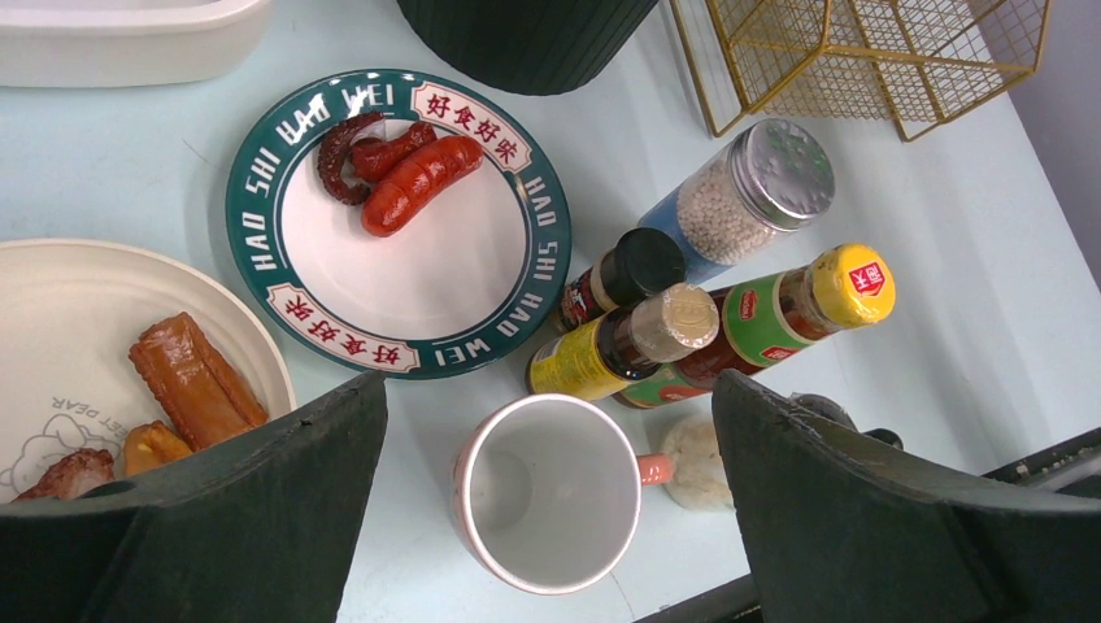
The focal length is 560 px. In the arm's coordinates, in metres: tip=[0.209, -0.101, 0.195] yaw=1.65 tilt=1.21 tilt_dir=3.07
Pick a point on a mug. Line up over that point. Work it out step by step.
Mug: pixel (548, 473)
Going straight down, the gripper lands at: (435, 441)
Gap right in the image ≈ 0.057 m
Gap up in the image ≈ -0.018 m
Image right, in the arm's axes = (cos(yaw), sin(yaw)) = (cos(1.65), sin(1.65)) = (-0.079, 0.997)
Image up, in the arm's axes = (-sin(yaw), cos(yaw)) = (-0.997, -0.079)
Move = gap right * image right + gap up * image up = 0.057 * (-0.079, 0.997) + (-0.018) * (-0.997, -0.079) = (0.013, 0.058) m
Target = tip + move = (0.209, -0.101) + (0.013, 0.058) = (0.222, -0.043) m
Distance to move = sqrt(0.013^2 + 0.058^2) = 0.059 m
Lined up to begin with (within 0.02 m)? 0.059 >= 0.02, so no
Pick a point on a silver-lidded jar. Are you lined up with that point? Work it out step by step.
Silver-lidded jar: pixel (754, 195)
Going straight down, the gripper lands at: (435, 441)
Gap right in the image ≈ 0.125 m
Gap up in the image ≈ 0.108 m
Image right, in the arm's axes = (cos(yaw), sin(yaw)) = (cos(1.65), sin(1.65)) = (-0.079, 0.997)
Image up, in the arm's axes = (-sin(yaw), cos(yaw)) = (-0.997, -0.079)
Move = gap right * image right + gap up * image up = 0.125 * (-0.079, 0.997) + 0.108 * (-0.997, -0.079) = (-0.118, 0.116) m
Target = tip + move = (0.209, -0.101) + (-0.118, 0.116) = (0.091, 0.015) m
Distance to move = sqrt((-0.118)^2 + 0.116^2) = 0.165 m
Lined up (within 0.02 m)? 0.165 >= 0.02, so no
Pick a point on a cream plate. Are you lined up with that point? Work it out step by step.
Cream plate: pixel (90, 291)
Going straight down, the gripper lands at: (435, 441)
Gap right in the image ≈ -0.174 m
Gap up in the image ≈ 0.067 m
Image right, in the arm's axes = (cos(yaw), sin(yaw)) = (cos(1.65), sin(1.65)) = (-0.079, 0.997)
Image up, in the arm's axes = (-sin(yaw), cos(yaw)) = (-0.997, -0.079)
Move = gap right * image right + gap up * image up = -0.174 * (-0.079, 0.997) + 0.067 * (-0.997, -0.079) = (-0.053, -0.179) m
Target = tip + move = (0.209, -0.101) + (-0.053, -0.179) = (0.156, -0.280) m
Distance to move = sqrt((-0.053)^2 + (-0.179)^2) = 0.187 m
Lined up (within 0.02 m)? 0.187 >= 0.02, so no
